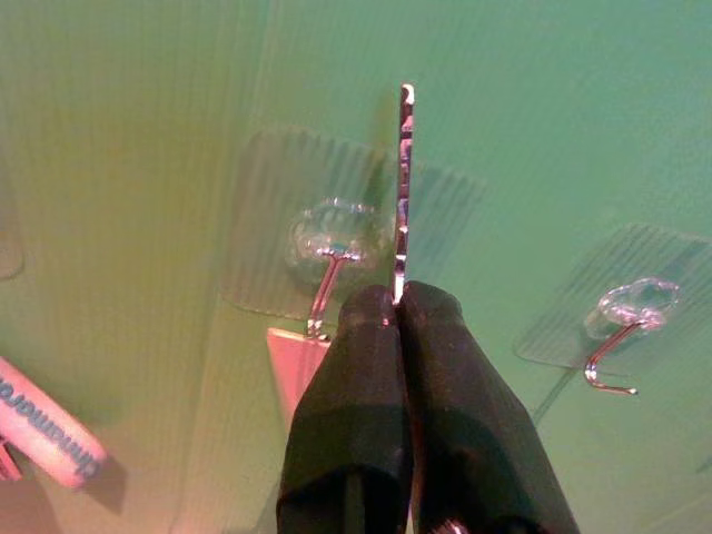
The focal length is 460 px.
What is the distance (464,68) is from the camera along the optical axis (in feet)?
0.301

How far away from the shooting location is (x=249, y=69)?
8.8 centimetres

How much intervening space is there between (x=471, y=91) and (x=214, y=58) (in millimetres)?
52

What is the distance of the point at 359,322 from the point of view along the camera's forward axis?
0.287 ft

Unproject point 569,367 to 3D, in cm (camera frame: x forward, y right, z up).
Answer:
(15.6, 7.3, -3.6)

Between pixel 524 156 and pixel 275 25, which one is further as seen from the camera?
pixel 524 156

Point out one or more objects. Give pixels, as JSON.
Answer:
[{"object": "clear stick-on hook", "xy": [325, 259]}]

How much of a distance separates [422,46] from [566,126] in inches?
1.54

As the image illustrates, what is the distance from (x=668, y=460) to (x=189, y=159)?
0.222m

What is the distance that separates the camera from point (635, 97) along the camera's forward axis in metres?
0.099

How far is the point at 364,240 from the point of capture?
11.6 centimetres

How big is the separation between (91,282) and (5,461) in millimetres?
100

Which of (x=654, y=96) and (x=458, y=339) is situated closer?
(x=458, y=339)

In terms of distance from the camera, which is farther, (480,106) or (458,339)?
(480,106)

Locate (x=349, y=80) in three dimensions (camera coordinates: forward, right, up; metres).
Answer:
(0.091, -0.002, 0.037)

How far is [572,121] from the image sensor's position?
3.99 inches

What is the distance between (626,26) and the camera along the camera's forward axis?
0.090m

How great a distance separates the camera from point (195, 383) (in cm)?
14.9
